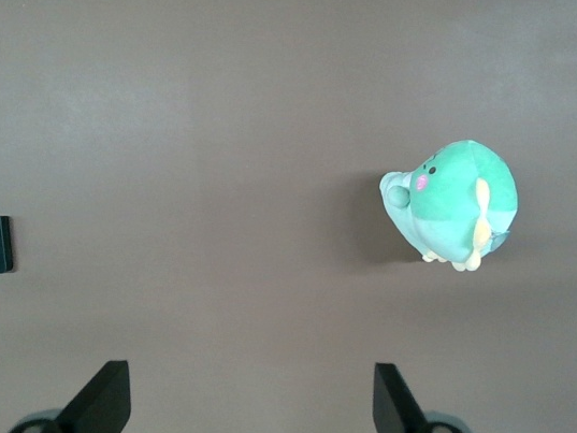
Q1. camera to point <445, 192> distance pls
I need it in centimetres. Don't use digits.
A1. Forty-one centimetres.

Q2. quick q: point <139, 107> under 24 centimetres from the cam? Reply YES or NO.
A2. NO.

Q3. Range to point <127, 47> in centimetres? Don't use digits.
A3. Fifty-six centimetres.

Q4. Work out how far point <374, 26> is from the camera's viewpoint. I need it in centimetres. Don't use digits.
A4. Fifty-five centimetres.

Q5. Estimate how far from the lens point <321, 254> is. I need it in centimetres. Don't use digits.
A5. Fifty-nine centimetres.

Q6. What's the distance between point <374, 26> and point <139, 107> in centimetres? Don't use digits.
A6. Thirty-four centimetres.

